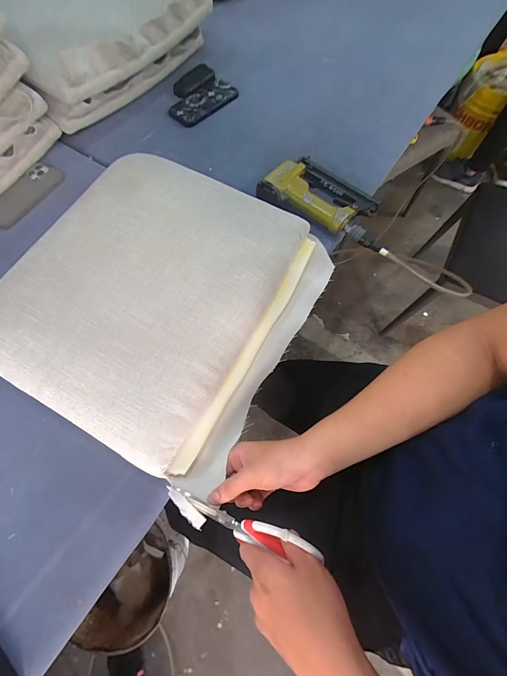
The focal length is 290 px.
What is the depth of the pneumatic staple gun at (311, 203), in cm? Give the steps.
Edges: (256, 186), (383, 248)
Real size: about 25.9 cm
Size in the image = sqrt((383 - 256)^2 + (248 - 186)^2) = 141 px
Depth = focal length * real size / size in the image = 290 * 25.9 / 141 = 53.3 cm
